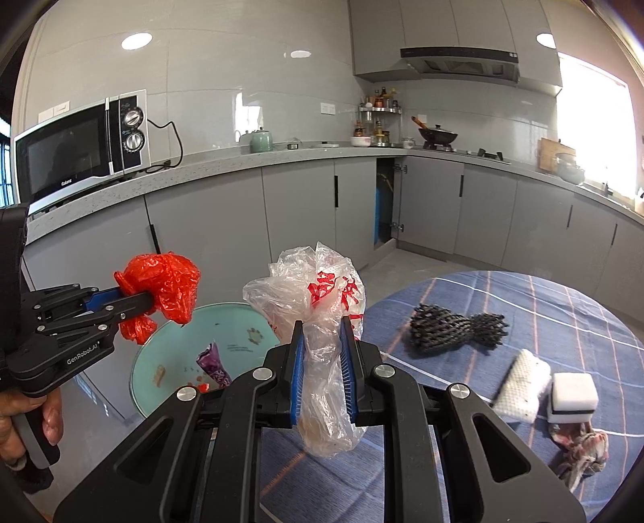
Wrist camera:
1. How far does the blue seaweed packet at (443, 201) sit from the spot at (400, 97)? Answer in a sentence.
I can't answer that: there isn't a blue seaweed packet in the photo.
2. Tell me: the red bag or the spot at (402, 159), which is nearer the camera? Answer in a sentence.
The red bag is closest.
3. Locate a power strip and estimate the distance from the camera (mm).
The camera can't see the power strip from here.
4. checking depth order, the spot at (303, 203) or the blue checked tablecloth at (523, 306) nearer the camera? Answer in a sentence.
Pretty sure it's the blue checked tablecloth at (523, 306).
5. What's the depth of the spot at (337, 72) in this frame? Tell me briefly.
1582 millimetres.
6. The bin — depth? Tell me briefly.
Looks like 305 millimetres.
